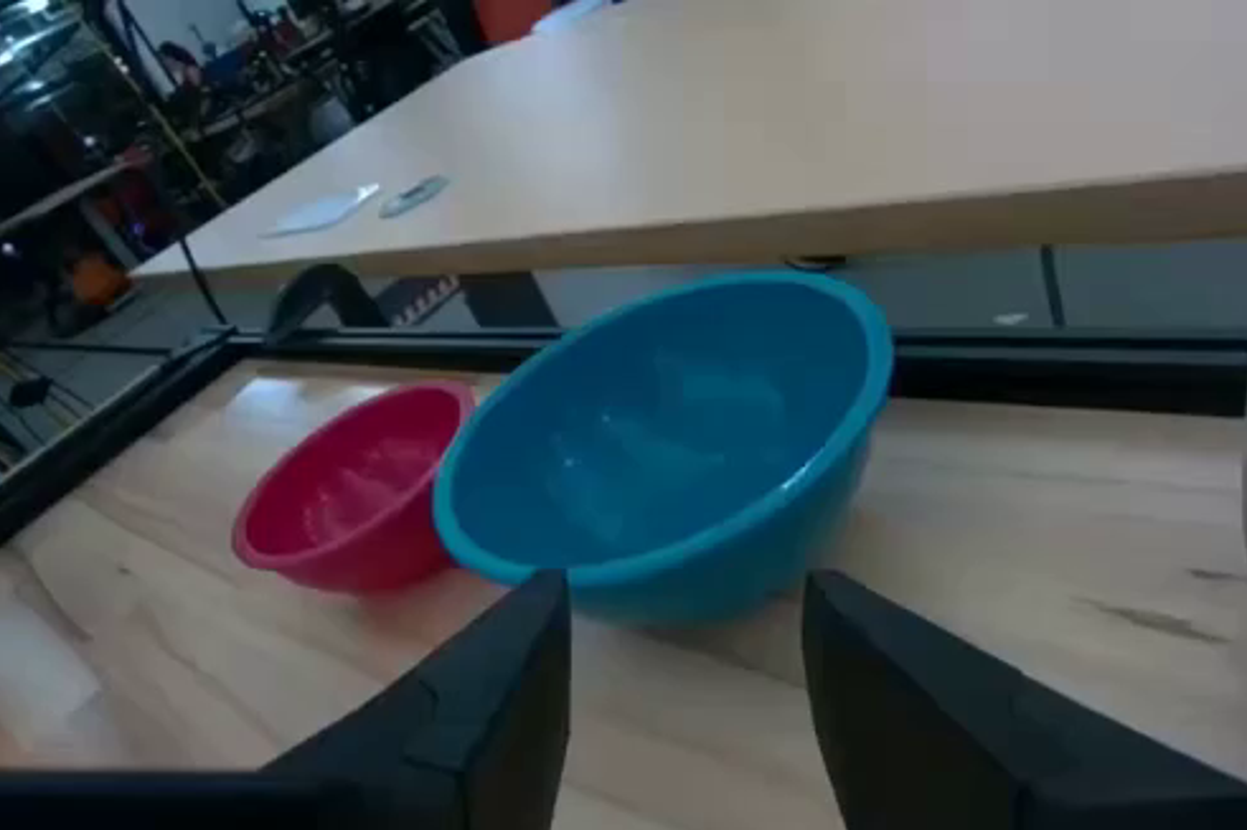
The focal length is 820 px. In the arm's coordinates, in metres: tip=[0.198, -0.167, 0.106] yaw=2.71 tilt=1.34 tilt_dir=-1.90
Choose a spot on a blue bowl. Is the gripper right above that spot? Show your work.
Blue bowl: at (664, 470)
Where the gripper would land: below the image
Gap right in the image ≈ -0.034 m
Gap up in the image ≈ 0.186 m
Image right, in the arm's axes = (cos(yaw), sin(yaw)) = (cos(2.71), sin(2.71)) = (-0.908, 0.418)
Image up, in the arm's axes = (-sin(yaw), cos(yaw)) = (-0.418, -0.908)
Move = gap right × image right + gap up × image up = -0.034 × (-0.908, 0.418) + 0.186 × (-0.418, -0.908) = (-0.047, -0.183) m
New position = tip + move = (0.198, -0.167) + (-0.047, -0.183) = (0.151, -0.350) m
Length of the move = √((-0.047)² + (-0.183)²) = 0.189 m
Lined up (within 0.02 m)? 0.189 ≥ 0.02, so no
